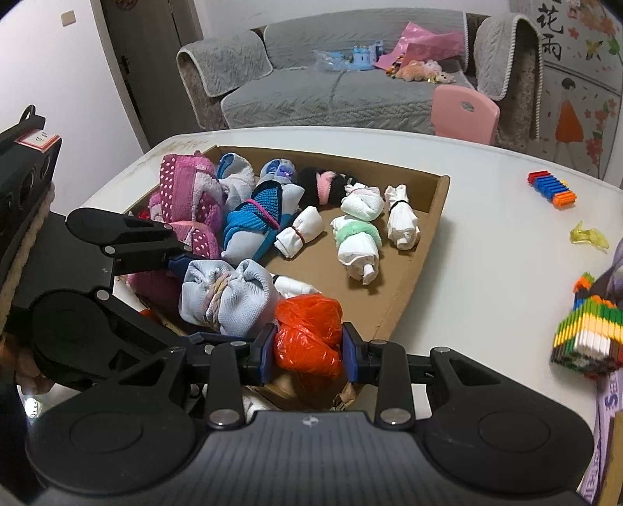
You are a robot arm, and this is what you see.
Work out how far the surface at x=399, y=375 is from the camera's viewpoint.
Approximately 77mm.
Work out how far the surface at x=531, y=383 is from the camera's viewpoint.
Approximately 145mm.
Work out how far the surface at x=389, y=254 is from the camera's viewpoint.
Approximately 246mm.
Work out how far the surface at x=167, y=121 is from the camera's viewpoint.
Approximately 2016mm.
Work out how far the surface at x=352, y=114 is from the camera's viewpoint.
Approximately 1001mm.
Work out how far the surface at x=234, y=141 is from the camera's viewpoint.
Approximately 518mm.
